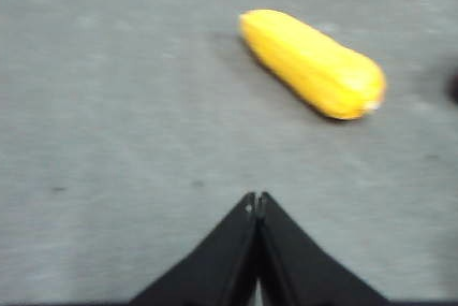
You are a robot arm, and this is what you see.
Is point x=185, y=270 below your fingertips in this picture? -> Yes.
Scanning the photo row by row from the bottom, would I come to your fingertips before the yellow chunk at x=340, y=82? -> Yes.
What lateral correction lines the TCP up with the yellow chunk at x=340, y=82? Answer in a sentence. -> Compared with the fingertips, the yellow chunk at x=340, y=82 sits off to the side by 5.2 cm to the right.
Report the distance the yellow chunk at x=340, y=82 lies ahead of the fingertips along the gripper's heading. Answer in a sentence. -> The approach depth from the fingertips to the yellow chunk at x=340, y=82 is about 17.2 cm.
